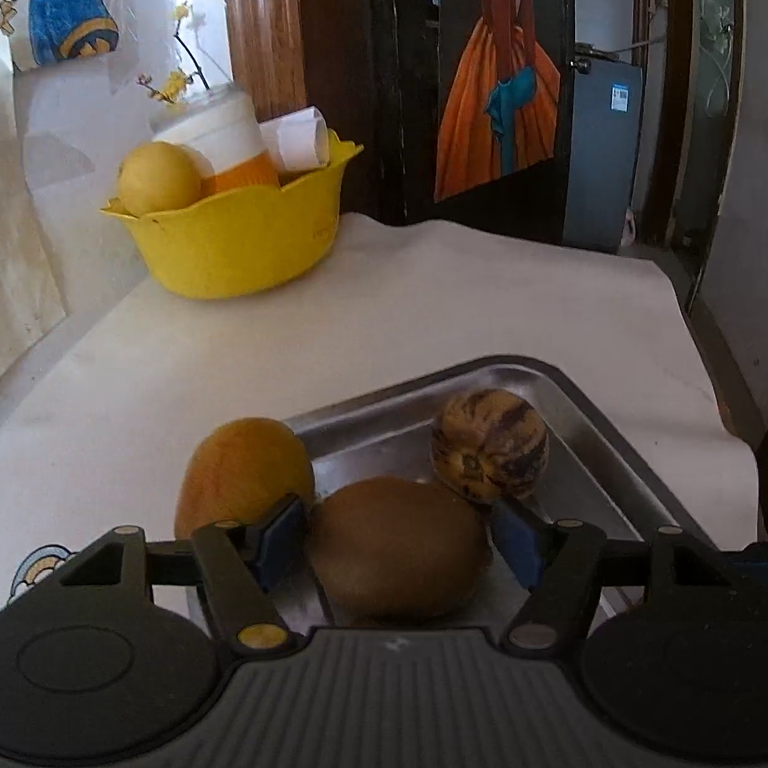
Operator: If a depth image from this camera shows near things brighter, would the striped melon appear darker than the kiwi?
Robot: Yes
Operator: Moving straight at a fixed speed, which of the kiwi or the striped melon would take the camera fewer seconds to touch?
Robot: The kiwi
